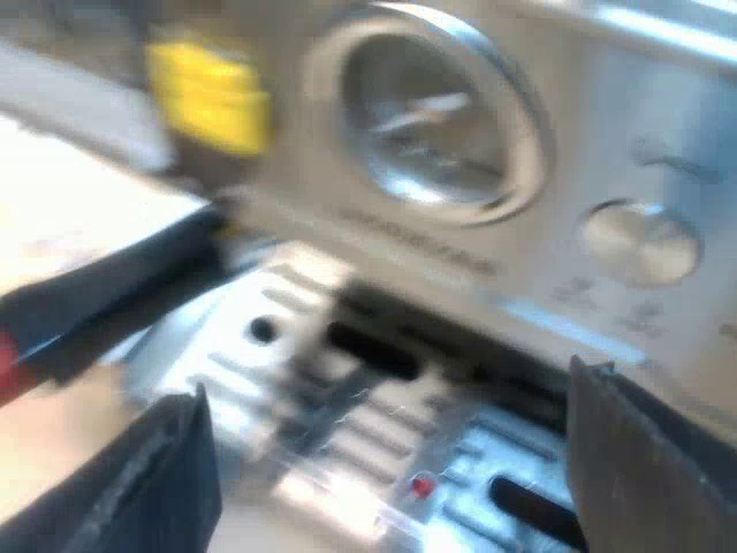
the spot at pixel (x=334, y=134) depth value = 142 millimetres
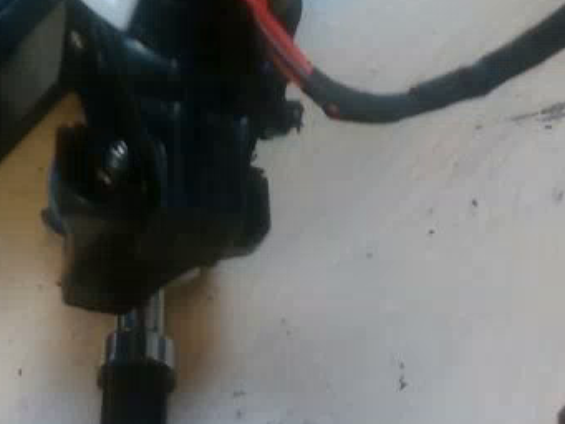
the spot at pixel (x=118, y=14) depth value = 227 millimetres
